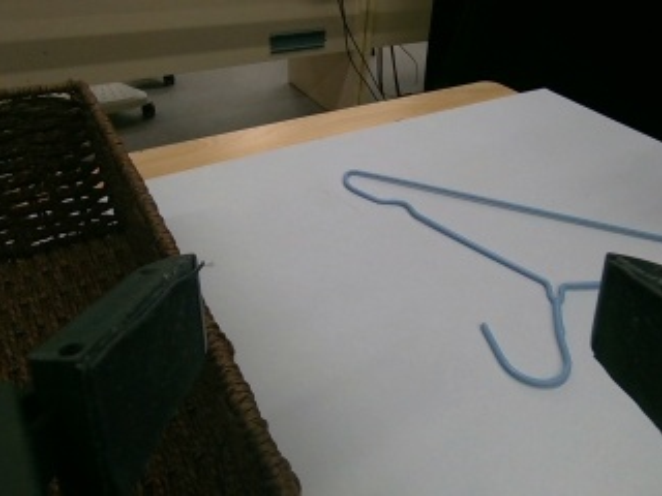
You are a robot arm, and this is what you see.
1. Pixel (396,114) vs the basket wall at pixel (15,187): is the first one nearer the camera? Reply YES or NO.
NO
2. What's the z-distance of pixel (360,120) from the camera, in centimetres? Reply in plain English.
The range from the camera to pixel (360,120) is 58.2 cm.
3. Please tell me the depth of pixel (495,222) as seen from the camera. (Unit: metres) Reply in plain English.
Along the camera's viewing axis, pixel (495,222) is 0.401 m out.
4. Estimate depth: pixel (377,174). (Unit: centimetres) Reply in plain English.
Pixel (377,174) has a depth from the camera of 45.0 cm.
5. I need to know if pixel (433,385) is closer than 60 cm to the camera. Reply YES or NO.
YES
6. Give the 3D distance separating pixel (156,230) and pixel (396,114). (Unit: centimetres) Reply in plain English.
The real-world distance between pixel (156,230) and pixel (396,114) is approximately 48.1 cm.
